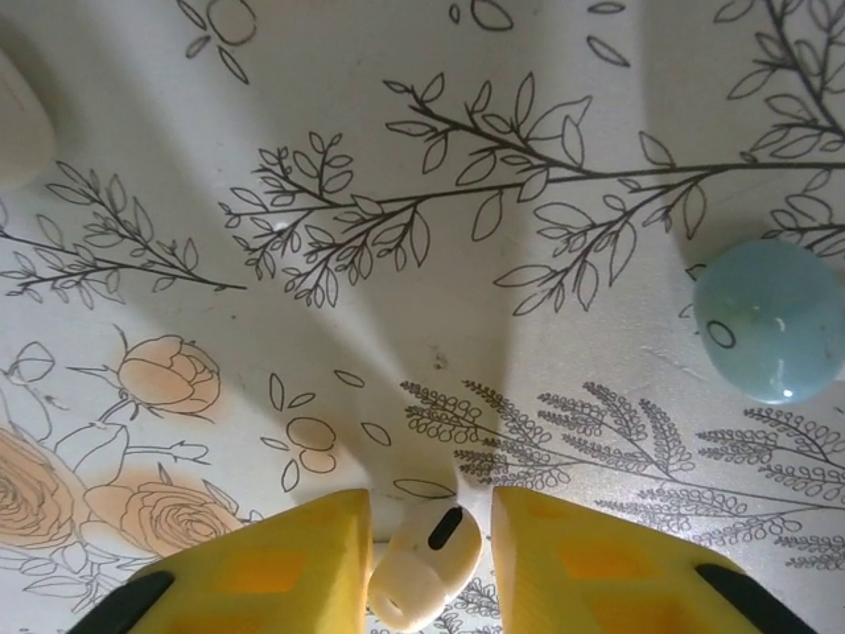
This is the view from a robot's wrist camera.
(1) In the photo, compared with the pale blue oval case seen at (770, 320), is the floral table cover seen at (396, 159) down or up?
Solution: Up
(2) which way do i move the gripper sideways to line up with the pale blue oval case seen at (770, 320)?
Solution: Right
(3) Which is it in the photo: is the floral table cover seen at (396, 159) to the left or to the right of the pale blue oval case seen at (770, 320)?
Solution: Left
